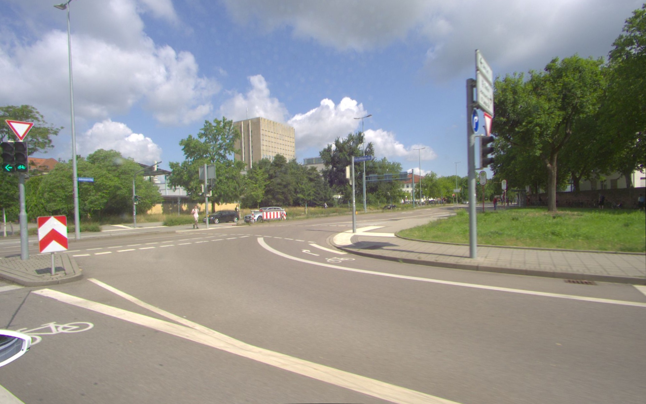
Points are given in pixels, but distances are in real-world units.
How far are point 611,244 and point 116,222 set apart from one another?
42.4 meters

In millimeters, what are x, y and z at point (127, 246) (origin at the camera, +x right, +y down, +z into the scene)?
(-7497, 1413, 12603)

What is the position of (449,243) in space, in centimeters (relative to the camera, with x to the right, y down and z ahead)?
(432, 118, 1136)

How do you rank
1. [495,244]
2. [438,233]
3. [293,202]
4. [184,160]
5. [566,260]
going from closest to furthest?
[566,260], [495,244], [438,233], [184,160], [293,202]

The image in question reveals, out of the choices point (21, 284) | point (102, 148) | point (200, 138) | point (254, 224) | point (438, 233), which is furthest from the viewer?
point (200, 138)

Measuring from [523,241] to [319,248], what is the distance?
6.80m

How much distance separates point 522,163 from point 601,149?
14.8 meters

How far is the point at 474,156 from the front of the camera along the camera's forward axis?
8.78 metres

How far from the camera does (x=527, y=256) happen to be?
8967mm

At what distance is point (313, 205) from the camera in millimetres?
79418

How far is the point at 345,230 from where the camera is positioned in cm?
1684

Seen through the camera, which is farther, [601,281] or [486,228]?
[486,228]

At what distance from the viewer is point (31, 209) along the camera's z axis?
141 ft

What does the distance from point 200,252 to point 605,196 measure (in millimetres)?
48720

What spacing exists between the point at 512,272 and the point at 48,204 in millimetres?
50755

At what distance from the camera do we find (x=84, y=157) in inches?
1436

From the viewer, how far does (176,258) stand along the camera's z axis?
10023mm

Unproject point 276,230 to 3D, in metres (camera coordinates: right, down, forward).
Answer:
(-2.55, 1.18, 17.78)

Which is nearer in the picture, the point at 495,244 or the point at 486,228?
the point at 495,244

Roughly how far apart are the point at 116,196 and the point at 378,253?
37.1m

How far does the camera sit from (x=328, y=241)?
13765 millimetres

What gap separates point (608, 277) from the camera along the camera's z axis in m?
6.70

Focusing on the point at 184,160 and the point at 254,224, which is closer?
the point at 254,224
